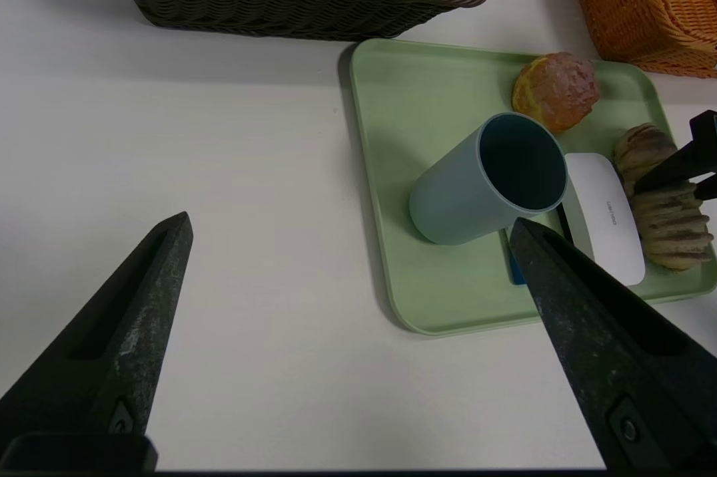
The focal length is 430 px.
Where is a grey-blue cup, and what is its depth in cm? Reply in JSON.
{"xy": [475, 193], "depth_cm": 27.8}
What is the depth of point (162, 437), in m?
0.27
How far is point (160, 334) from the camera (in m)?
0.10
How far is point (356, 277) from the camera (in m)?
0.34
